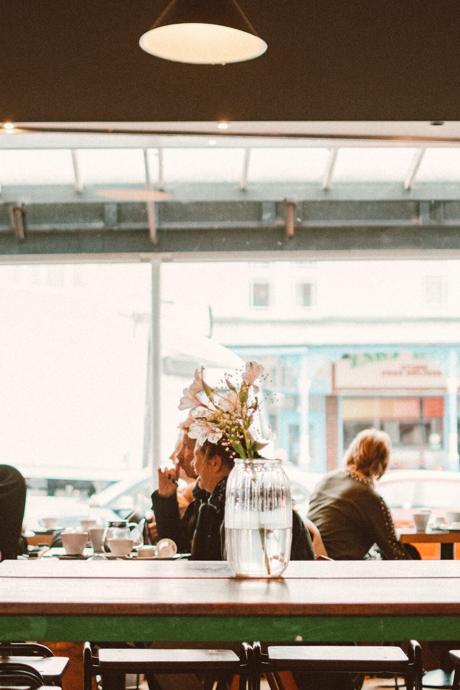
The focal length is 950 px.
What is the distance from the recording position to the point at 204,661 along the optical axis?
2.55 m

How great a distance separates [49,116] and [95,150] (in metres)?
1.20

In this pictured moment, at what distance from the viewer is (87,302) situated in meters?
6.14

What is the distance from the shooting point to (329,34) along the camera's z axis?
4.59m

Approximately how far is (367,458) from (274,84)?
6.13 ft

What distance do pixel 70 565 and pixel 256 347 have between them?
3563mm

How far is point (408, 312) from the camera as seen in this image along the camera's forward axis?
597 cm

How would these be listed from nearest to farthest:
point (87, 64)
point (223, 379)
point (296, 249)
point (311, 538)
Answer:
point (223, 379)
point (311, 538)
point (87, 64)
point (296, 249)

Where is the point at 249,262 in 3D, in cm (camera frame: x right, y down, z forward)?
(12, -51, 595)

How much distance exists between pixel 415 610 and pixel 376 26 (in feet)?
11.1

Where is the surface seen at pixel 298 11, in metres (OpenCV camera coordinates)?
(0.33, -1.59, 4.60)

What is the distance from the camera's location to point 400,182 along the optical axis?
18.8ft

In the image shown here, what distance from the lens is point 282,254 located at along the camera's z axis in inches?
233

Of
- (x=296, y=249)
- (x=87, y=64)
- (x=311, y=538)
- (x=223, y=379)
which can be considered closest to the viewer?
(x=223, y=379)

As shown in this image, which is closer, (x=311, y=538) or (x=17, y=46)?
(x=311, y=538)

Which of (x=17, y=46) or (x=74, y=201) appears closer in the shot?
(x=17, y=46)

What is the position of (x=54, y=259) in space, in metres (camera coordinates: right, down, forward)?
(-1.11, -0.54, 6.02)

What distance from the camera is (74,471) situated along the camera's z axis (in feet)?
19.8

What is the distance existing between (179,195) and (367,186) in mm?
1147

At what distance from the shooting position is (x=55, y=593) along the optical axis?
2082 millimetres

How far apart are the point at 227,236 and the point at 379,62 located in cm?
166

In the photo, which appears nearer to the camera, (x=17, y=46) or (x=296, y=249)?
(x=17, y=46)

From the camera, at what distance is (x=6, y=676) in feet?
7.32
